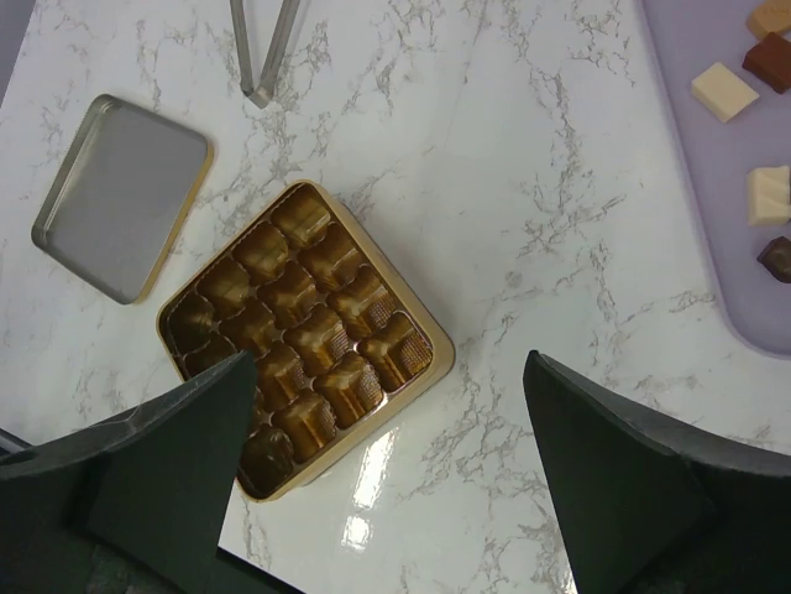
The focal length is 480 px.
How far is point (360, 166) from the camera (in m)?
0.42
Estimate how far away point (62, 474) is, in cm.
6.5
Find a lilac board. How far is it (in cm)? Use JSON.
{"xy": [705, 223], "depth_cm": 32.1}
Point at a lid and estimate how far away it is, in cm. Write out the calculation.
Position in the image: (121, 198)
Edge pixels: (82, 278), (159, 115)
Size in pixels = √((159 - 82)² + (278 - 115)²) = 180 px
True size ≈ 19.1 cm
Distance from the camera = focal length × true size / size in pixels = 480 × 19.1 / 180 = 50.9 cm
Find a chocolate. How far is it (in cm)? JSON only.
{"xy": [724, 90], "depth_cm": 31.5}
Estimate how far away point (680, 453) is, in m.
0.07
